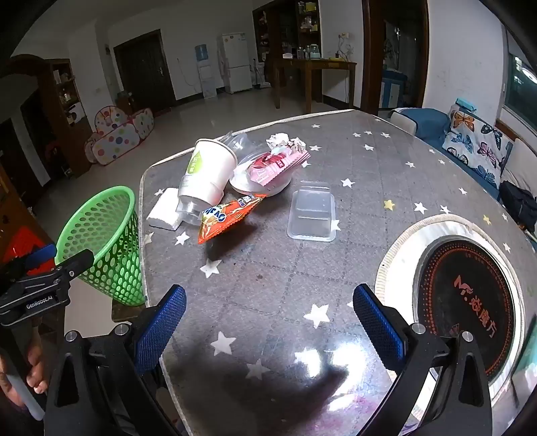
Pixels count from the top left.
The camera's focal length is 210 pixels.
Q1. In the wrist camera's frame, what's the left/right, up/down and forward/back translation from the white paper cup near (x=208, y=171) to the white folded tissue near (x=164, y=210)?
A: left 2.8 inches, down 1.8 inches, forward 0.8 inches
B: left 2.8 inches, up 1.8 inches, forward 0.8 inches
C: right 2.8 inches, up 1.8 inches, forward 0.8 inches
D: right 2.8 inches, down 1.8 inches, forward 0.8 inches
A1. A

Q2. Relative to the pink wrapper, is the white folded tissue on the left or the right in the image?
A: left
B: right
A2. A

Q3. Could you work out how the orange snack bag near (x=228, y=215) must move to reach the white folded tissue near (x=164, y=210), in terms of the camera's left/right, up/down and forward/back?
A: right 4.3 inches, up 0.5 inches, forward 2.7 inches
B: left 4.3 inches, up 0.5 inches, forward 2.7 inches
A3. B

